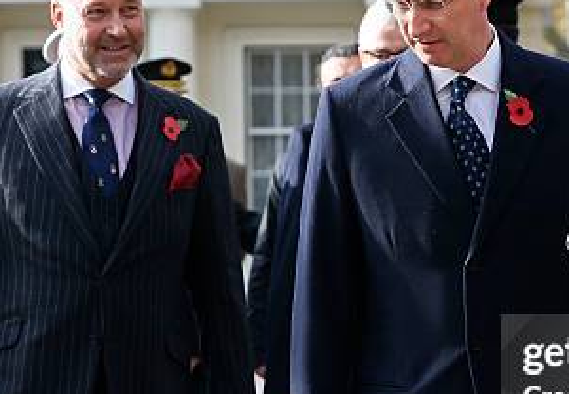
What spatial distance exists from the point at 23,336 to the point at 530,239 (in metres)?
1.41

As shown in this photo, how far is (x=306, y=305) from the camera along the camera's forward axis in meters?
4.67

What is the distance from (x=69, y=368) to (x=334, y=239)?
0.90 metres

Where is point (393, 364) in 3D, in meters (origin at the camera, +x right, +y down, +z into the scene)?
(0.26, 0.40, 4.63)

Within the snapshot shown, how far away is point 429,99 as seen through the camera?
4677 millimetres

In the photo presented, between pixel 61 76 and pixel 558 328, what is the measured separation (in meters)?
1.60

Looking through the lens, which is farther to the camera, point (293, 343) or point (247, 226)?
point (247, 226)

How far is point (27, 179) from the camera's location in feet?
17.0

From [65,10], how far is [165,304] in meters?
0.84

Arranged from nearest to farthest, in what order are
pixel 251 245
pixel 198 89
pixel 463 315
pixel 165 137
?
pixel 463 315
pixel 165 137
pixel 251 245
pixel 198 89

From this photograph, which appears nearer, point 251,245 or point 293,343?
point 293,343

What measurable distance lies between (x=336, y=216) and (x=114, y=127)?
0.93 m

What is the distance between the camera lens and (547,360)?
14.9 ft

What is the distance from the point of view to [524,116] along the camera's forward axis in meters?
4.64

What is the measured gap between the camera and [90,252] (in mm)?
5153

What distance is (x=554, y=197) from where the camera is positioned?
461 centimetres

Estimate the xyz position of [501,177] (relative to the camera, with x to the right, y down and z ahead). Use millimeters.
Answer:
(512, -47, 4570)

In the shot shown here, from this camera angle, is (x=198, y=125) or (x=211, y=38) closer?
(x=198, y=125)

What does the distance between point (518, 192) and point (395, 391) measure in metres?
0.56

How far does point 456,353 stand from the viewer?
14.9 ft

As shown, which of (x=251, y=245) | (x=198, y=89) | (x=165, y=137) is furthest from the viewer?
(x=198, y=89)

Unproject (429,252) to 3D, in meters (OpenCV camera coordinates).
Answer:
(0.34, 0.13, 4.58)

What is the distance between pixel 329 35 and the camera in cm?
2302
